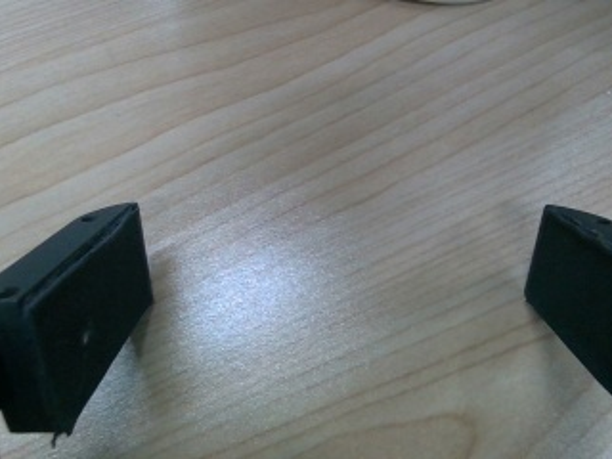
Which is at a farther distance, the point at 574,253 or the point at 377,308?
the point at 377,308

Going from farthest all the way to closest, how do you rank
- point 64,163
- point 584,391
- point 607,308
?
point 64,163 > point 584,391 > point 607,308

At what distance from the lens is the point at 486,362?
9.5 centimetres

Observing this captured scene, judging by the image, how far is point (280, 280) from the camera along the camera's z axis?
0.337ft

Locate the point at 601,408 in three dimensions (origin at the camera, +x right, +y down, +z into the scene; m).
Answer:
(0.066, 0.040, 0.091)

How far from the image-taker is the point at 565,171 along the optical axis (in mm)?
114

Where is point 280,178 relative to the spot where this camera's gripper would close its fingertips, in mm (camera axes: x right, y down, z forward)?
(-18, -16, 2)

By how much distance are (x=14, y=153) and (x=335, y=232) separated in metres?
0.09

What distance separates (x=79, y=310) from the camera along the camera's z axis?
6.1 cm

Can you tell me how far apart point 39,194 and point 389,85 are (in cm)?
10.4

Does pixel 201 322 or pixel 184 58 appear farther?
pixel 184 58

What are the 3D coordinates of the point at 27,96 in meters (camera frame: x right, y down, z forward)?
(-0.084, -0.040, 0.125)

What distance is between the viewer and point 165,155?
0.384 feet

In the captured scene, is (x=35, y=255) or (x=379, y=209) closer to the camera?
(x=35, y=255)

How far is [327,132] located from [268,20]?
0.160 feet

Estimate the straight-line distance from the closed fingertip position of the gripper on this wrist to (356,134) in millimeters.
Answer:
31

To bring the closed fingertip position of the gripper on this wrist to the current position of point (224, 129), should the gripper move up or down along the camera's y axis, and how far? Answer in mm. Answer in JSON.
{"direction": "up", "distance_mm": 31}

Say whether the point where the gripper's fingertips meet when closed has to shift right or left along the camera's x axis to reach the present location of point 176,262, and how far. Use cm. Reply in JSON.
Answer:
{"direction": "left", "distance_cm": 4.4}

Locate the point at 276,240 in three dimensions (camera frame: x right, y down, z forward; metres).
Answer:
(-0.008, 0.003, 0.107)

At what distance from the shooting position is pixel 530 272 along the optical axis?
0.10 meters

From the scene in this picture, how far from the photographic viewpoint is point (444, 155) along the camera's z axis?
0.382 feet

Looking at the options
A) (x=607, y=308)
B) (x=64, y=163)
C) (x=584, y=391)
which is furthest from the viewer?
(x=64, y=163)

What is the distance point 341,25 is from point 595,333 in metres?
0.12

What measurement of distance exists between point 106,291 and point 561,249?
72mm

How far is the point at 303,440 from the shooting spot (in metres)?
0.09

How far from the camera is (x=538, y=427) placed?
90 millimetres

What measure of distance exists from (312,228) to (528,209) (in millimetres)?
58
